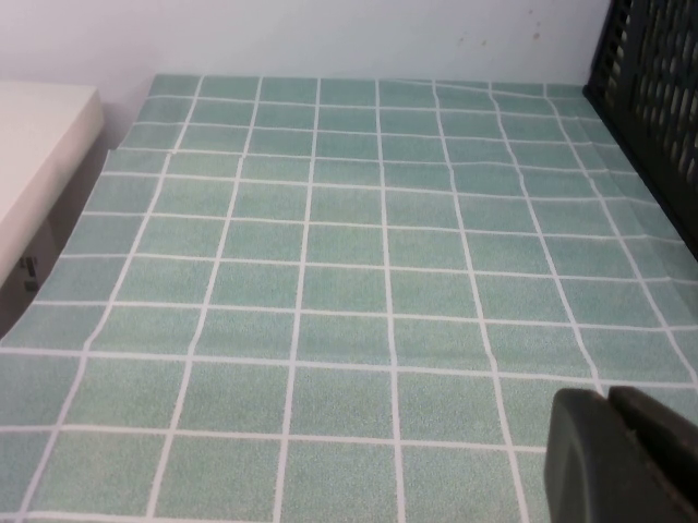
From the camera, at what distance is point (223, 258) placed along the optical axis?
391mm

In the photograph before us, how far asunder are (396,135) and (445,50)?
0.12m

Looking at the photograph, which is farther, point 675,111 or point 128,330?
point 675,111

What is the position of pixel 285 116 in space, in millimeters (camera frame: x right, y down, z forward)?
(-53, -122, 532)

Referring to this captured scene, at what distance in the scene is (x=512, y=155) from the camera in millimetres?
504

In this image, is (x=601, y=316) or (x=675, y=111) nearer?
(x=601, y=316)

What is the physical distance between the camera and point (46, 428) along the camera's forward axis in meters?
0.29

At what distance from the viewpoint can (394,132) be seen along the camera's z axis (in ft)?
1.71

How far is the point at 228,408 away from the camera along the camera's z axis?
0.31 metres

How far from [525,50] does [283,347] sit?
1.259 ft

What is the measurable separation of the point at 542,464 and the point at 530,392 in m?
0.04

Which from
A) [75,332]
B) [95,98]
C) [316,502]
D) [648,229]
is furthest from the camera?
[95,98]

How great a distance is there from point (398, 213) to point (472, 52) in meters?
0.22

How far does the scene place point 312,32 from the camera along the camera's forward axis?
0.56 meters

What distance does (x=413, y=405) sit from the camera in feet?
1.04

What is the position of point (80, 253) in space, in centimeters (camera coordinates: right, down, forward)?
(-15.6, -0.8, 38.6)

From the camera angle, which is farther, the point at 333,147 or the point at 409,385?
the point at 333,147

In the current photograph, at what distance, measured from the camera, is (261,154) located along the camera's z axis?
1.589 ft

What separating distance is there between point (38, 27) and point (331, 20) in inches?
9.33

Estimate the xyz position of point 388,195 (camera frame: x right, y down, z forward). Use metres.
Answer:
(0.026, -0.050, 0.453)

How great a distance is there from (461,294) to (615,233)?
12.5 cm

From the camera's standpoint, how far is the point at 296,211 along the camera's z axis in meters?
0.43

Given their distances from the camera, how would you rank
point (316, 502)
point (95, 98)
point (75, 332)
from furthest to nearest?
point (95, 98) > point (75, 332) > point (316, 502)
